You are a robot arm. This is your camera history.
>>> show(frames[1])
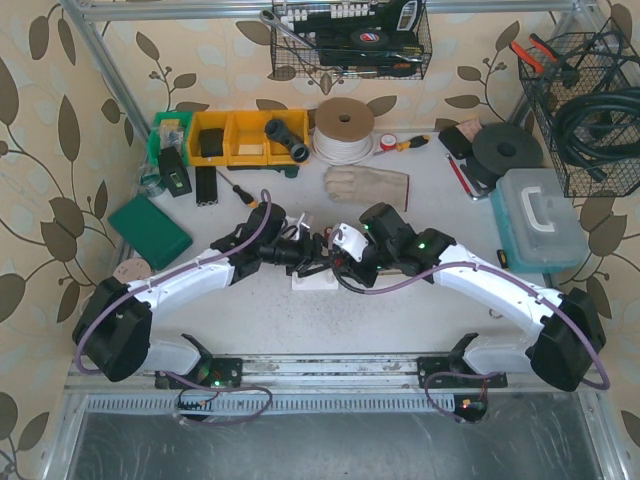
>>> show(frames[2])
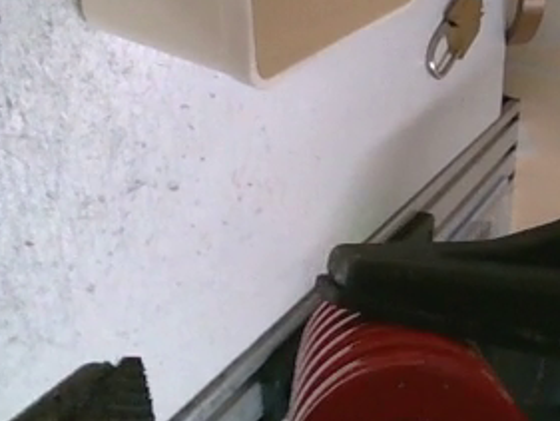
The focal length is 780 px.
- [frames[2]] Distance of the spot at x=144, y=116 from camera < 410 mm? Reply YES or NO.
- YES
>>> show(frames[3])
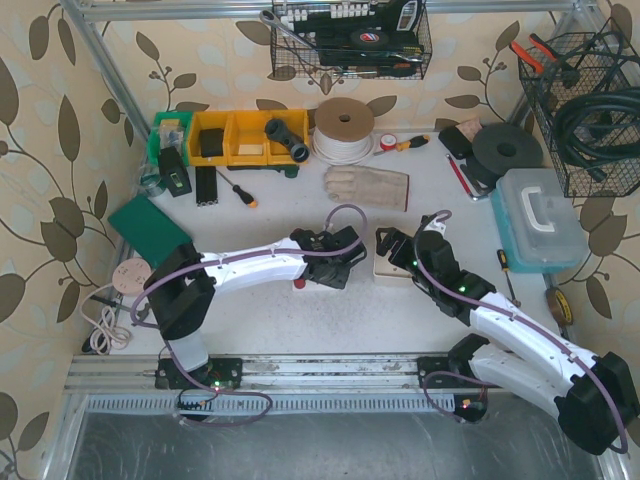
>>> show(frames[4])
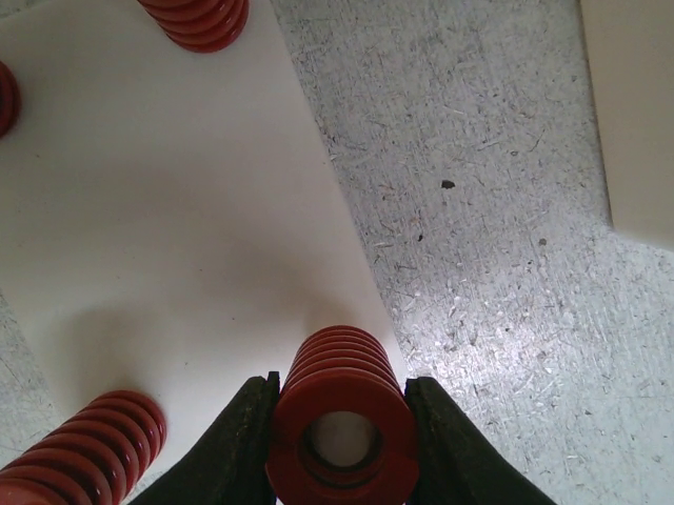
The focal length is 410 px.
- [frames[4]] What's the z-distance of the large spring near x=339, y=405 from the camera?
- About 84 mm
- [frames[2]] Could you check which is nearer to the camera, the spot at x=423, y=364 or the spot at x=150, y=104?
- The spot at x=423, y=364
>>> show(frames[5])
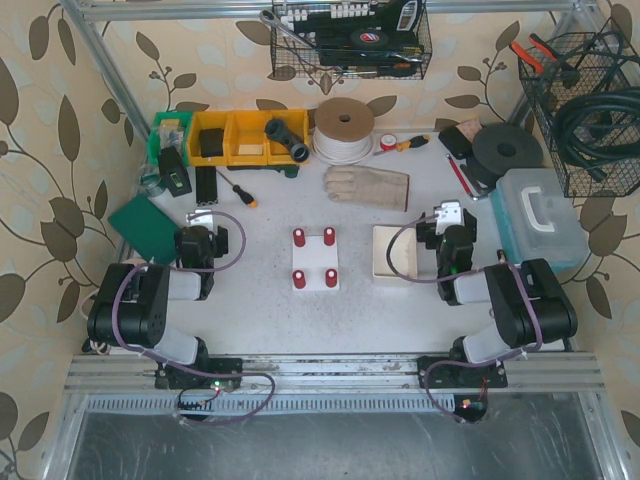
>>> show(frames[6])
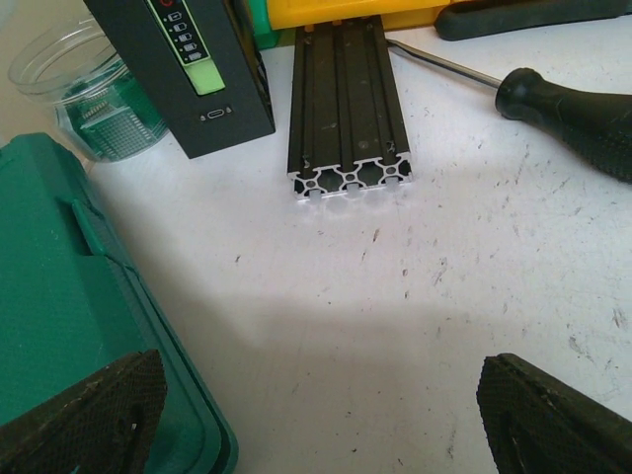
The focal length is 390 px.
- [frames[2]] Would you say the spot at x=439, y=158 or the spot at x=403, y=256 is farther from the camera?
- The spot at x=439, y=158
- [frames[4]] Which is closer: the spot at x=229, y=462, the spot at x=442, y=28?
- The spot at x=229, y=462
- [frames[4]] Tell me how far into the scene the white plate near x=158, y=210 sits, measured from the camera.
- About 138 mm
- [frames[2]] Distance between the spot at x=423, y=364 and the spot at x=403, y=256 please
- About 25 mm
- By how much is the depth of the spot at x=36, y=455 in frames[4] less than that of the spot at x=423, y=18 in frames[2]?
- 377 mm
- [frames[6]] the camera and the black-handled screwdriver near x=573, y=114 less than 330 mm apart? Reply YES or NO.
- YES
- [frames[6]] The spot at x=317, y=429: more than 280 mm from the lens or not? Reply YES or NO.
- NO
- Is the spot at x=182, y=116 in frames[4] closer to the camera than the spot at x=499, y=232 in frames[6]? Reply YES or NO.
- YES
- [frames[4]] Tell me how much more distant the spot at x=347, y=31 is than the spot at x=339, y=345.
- About 37 mm
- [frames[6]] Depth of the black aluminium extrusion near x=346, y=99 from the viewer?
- About 213 mm
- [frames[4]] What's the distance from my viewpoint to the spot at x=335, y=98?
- About 148 mm
